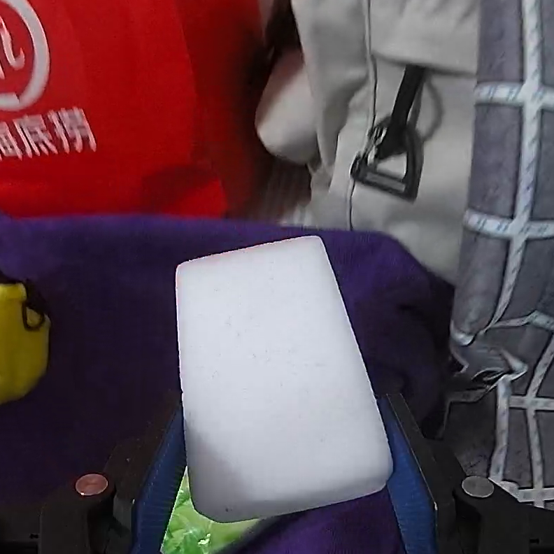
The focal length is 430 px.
Q: need width of the white sponge block
Roughly is fine.
A: 5cm
Q: From the camera's point of view, is the white sponge block or the green packet farther away?
A: The green packet
Q: Along the viewing direction, how far away is the yellow pouch? Roughly is fine.
A: 20cm
